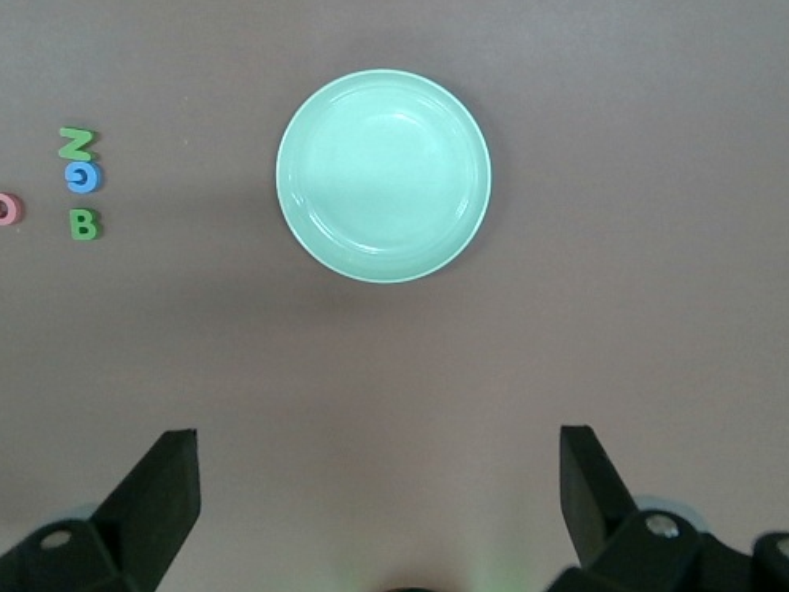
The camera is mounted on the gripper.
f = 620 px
Is the gripper lined up with the pale green plate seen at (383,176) to within 3 cm?
no
Tell me how much farther the gripper must advance to line up with the pale green plate. I need it in cm. Reply in plain English.
Moving straight along its axis, the tool tip reaches the level of the pale green plate after 43.1 cm.
